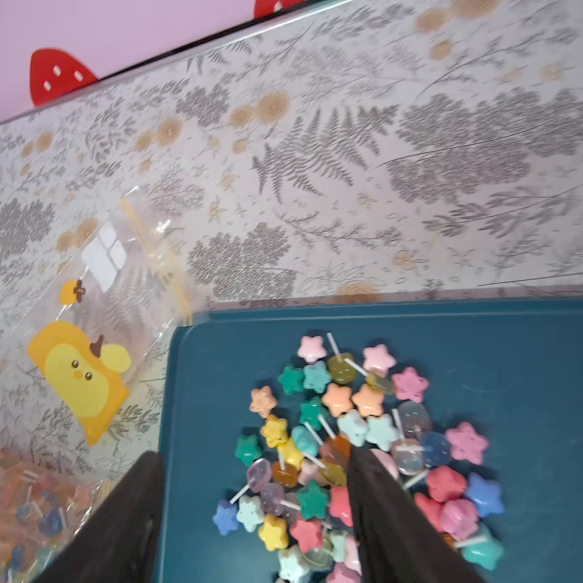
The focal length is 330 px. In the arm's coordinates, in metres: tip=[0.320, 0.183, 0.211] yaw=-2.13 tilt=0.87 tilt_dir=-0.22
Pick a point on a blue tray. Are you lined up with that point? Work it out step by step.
Blue tray: pixel (572, 379)
Going straight down, the gripper lands at: (341, 434)
Gap right in the image ≈ 0.153 m
Gap up in the image ≈ 0.036 m
Image right, in the arm's axes = (cos(yaw), sin(yaw)) = (cos(-2.13), sin(-2.13)) = (-0.531, -0.848)
Image up, in the arm's axes = (-sin(yaw), cos(yaw)) = (0.848, -0.531)
Move = gap right × image right + gap up × image up = 0.153 × (-0.531, -0.848) + 0.036 × (0.848, -0.531) = (-0.051, -0.149) m
Goal = tip + move = (0.320, 0.183) + (-0.051, -0.149) = (0.269, 0.034) m
Distance to move = √((-0.051)² + (-0.149)²) = 0.157 m
Lined up (within 0.02 m)? 0.157 ≥ 0.02, so no
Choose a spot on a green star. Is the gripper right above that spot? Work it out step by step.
Green star: pixel (313, 496)
Going straight down, the gripper lands at: (341, 434)
Gap right in the image ≈ -0.022 m
Gap up in the image ≈ -0.038 m
Image right, in the arm's axes = (cos(yaw), sin(yaw)) = (cos(-2.13), sin(-2.13)) = (-0.531, -0.848)
Image up, in the arm's axes = (-sin(yaw), cos(yaw)) = (0.848, -0.531)
Move = gap right × image right + gap up × image up = -0.022 × (-0.531, -0.848) + (-0.038) × (0.848, -0.531) = (-0.021, 0.039) m
Goal = tip + move = (0.320, 0.183) + (-0.021, 0.039) = (0.299, 0.222) m
Distance to move = √((-0.021)² + 0.039²) = 0.044 m
Lined up (within 0.02 m)? 0.044 ≥ 0.02, so no
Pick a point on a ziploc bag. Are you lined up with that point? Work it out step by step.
Ziploc bag: pixel (118, 298)
Going straight down, the gripper lands at: (341, 434)
Gap right in the image ≈ -0.257 m
Gap up in the image ≈ 0.136 m
Image right, in the arm's axes = (cos(yaw), sin(yaw)) = (cos(-2.13), sin(-2.13)) = (-0.531, -0.848)
Image up, in the arm's axes = (-sin(yaw), cos(yaw)) = (0.848, -0.531)
Move = gap right × image right + gap up × image up = -0.257 × (-0.531, -0.848) + 0.136 × (0.848, -0.531) = (0.252, 0.146) m
Goal = tip + move = (0.320, 0.183) + (0.252, 0.146) = (0.572, 0.329) m
Distance to move = √(0.252² + 0.146²) = 0.291 m
Lined up (within 0.02 m)? 0.291 ≥ 0.02, so no
